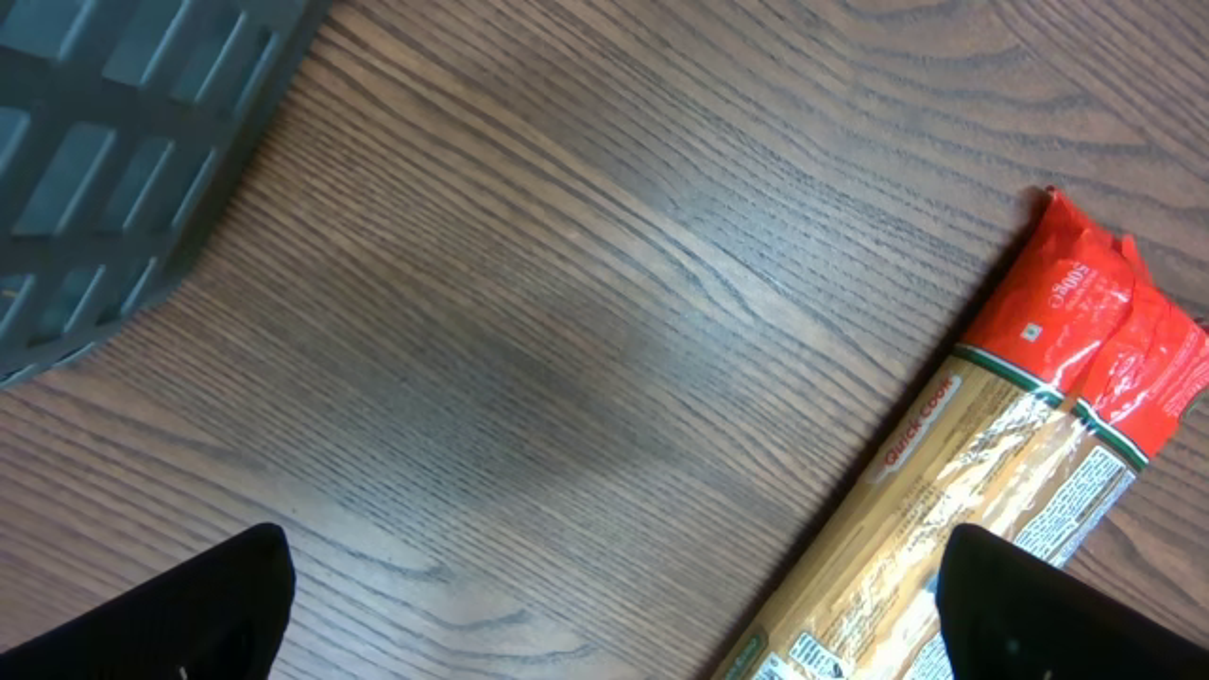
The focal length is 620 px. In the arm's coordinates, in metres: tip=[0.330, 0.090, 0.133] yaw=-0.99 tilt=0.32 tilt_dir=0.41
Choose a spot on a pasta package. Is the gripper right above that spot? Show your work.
Pasta package: pixel (1030, 433)
Spot straight below the gripper: (584, 380)
Gap right in the picture ≈ 0.160 m
Gap up in the picture ≈ -0.014 m
Picture right, in the arm's axes = (cos(yaw), sin(yaw)) = (cos(-0.99), sin(-0.99)) = (0.549, -0.836)
Picture up, in the arm's axes = (-sin(yaw), cos(yaw)) = (0.836, 0.549)
Move = gap right · picture right + gap up · picture up = 0.160 · (0.549, -0.836) + (-0.014) · (0.836, 0.549) = (0.076, -0.141) m
Target = tip + move = (0.330, 0.090) + (0.076, -0.141) = (0.406, -0.051) m
Length of the move = √(0.076² + (-0.141)²) = 0.160 m
Lined up (within 0.02 m)? 0.160 ≥ 0.02, so no
